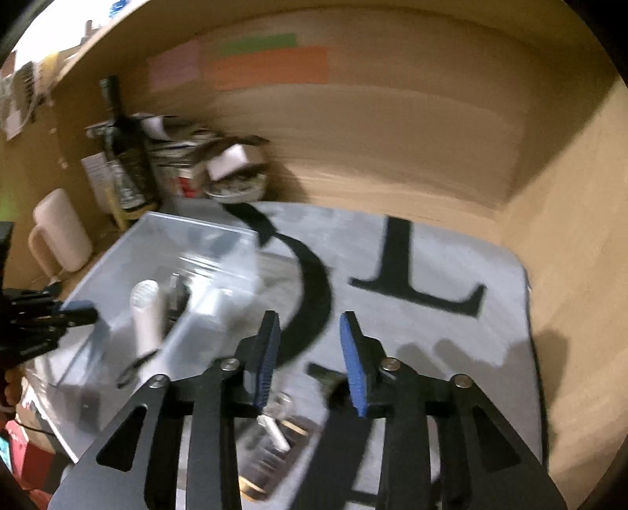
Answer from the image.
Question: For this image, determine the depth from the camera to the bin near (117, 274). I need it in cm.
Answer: 22.1

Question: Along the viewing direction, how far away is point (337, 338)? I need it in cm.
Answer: 22.2

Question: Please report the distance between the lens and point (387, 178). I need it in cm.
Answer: 36.5

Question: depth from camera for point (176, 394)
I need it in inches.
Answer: 2.5

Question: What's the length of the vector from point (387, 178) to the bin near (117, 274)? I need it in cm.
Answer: 41.1

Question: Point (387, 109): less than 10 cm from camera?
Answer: No

